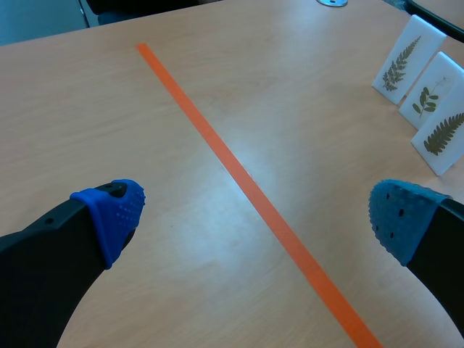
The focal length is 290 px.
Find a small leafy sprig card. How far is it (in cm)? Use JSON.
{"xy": [421, 39], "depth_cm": 37.4}
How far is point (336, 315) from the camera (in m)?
0.261
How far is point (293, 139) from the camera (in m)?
0.380
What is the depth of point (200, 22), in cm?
53.3
